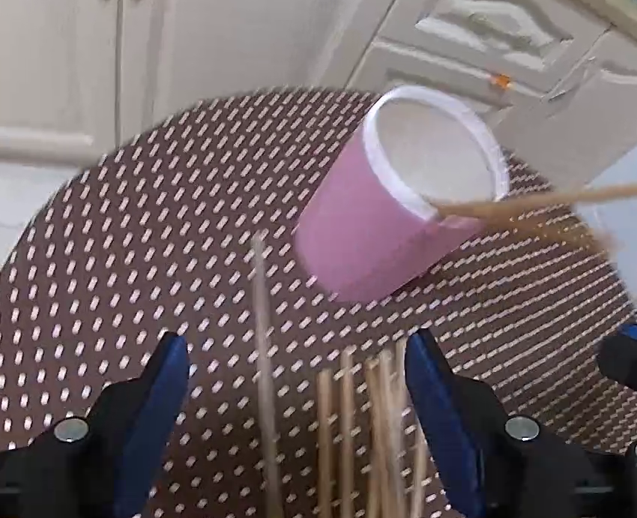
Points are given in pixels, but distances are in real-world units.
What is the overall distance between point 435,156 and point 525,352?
173 mm

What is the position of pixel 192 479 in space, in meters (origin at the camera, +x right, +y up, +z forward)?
(-0.064, -0.116, 0.215)

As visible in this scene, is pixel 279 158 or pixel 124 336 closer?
pixel 124 336

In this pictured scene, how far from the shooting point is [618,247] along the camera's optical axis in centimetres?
104.6

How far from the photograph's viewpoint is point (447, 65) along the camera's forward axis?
0.746 metres

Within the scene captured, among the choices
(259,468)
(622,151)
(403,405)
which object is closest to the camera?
(259,468)

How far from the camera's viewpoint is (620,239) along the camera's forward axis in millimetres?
1048

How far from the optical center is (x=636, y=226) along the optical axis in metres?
0.996

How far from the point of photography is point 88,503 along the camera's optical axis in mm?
63

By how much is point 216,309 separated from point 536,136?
0.937 m

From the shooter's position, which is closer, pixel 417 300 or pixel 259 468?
pixel 259 468

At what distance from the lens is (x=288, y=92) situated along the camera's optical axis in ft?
1.128

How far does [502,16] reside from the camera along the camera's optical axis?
2.096 ft

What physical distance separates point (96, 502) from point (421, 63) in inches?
31.74

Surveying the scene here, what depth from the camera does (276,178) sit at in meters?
0.306

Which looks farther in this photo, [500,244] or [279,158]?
[500,244]

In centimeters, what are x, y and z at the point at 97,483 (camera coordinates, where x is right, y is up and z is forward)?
(-3.7, -4.0, 6.7)

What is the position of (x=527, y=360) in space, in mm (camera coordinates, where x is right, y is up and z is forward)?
(157, -78, 317)

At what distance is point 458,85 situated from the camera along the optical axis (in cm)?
79.3

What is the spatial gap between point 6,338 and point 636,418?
49.3 centimetres

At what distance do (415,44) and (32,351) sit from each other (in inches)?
27.95

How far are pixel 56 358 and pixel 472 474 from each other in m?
0.217

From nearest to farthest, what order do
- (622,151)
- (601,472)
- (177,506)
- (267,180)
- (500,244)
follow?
(601,472) < (177,506) < (267,180) < (500,244) < (622,151)
